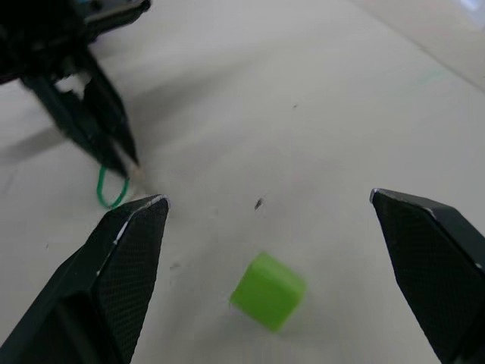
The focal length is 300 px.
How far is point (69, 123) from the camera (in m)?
0.146
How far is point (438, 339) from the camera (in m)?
0.070
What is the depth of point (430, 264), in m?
0.071
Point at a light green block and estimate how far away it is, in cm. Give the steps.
Position in the image: (269, 290)
Edges: (243, 274), (295, 309)
Span in the image = √((295 − 243)² + (309 − 274)²) = 63 px
Physical span ≈ 2.7 cm
Distance = focal length × physical span / span in the image = 300 × 2.7 / 63 = 12.9 cm
